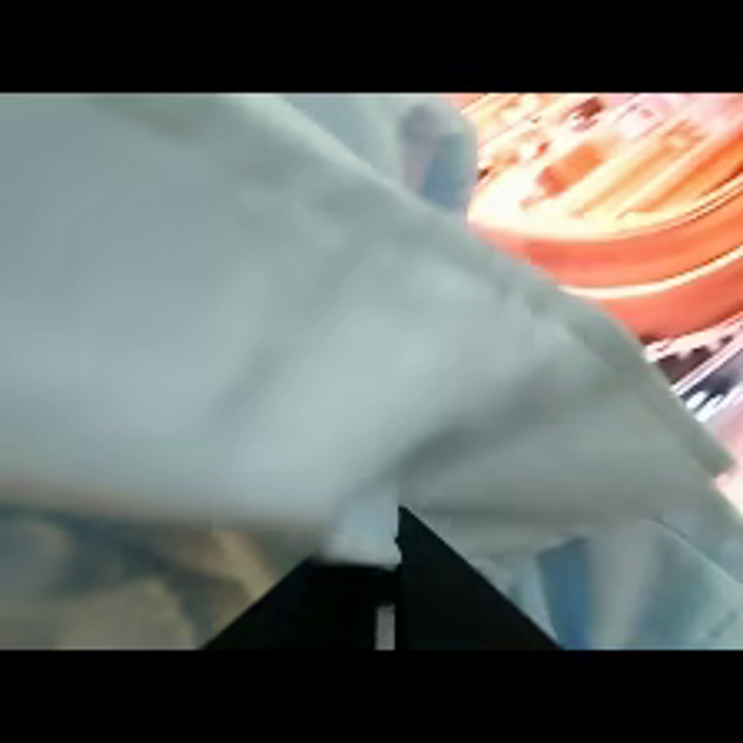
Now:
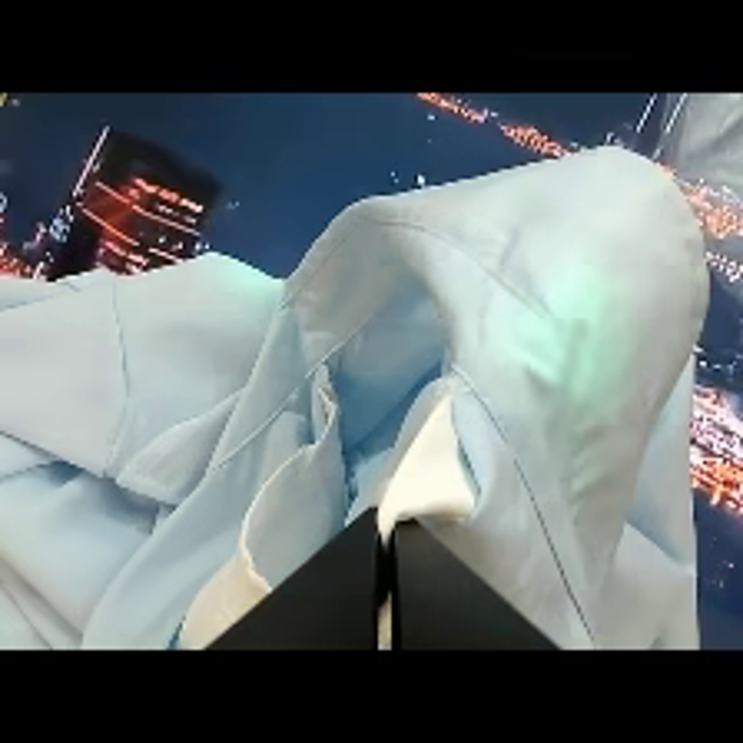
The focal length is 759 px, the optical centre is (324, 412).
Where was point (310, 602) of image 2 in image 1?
on the gripper
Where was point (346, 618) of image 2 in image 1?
on the gripper
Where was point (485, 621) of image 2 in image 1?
on the gripper
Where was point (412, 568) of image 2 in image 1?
on the gripper
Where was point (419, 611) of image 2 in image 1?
on the gripper
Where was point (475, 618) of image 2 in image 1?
on the gripper
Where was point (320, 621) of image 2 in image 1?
on the gripper
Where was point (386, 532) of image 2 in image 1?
moved
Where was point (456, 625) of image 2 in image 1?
on the gripper
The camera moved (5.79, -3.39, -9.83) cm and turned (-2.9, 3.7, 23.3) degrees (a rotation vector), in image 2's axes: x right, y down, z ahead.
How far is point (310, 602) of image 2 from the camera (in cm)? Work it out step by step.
Same point in image 1: it moves with the camera, so can't triangulate
Depth by eye ≈ 11.6 cm
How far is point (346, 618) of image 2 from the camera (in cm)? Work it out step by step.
Same point in image 1: it moves with the camera, so can't triangulate
Depth by eye ≈ 11.2 cm
